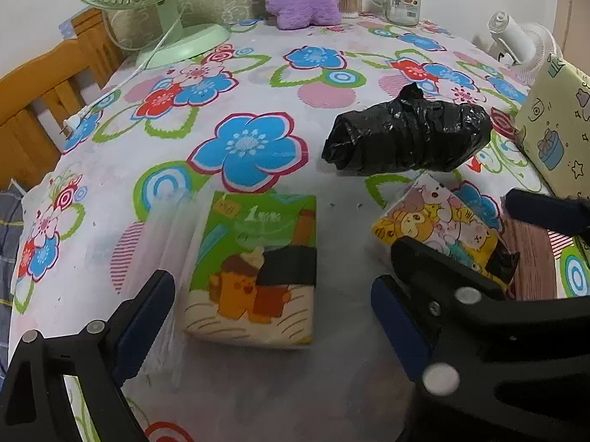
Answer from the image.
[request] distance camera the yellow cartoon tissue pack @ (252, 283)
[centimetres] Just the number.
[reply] 10.2
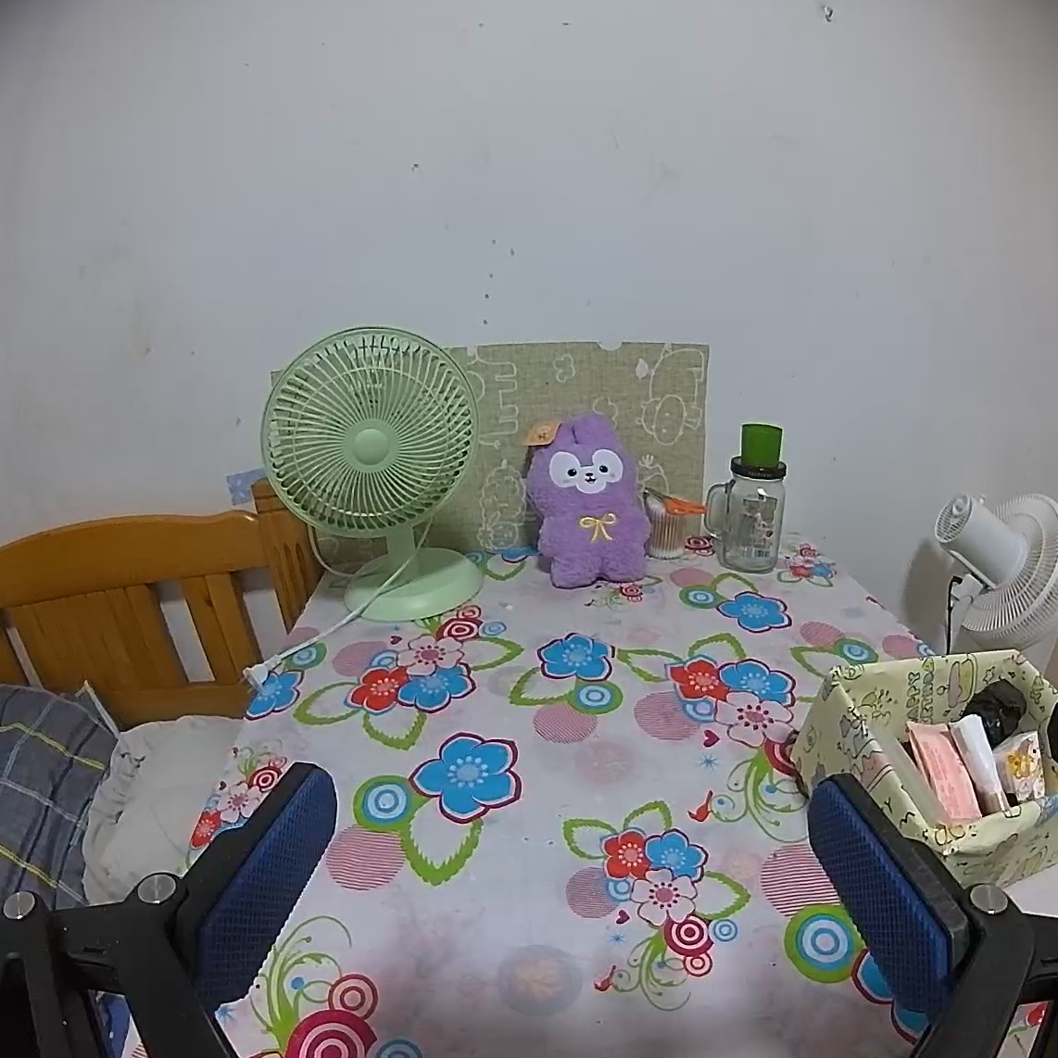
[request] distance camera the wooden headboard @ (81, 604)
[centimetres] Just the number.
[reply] 68.6
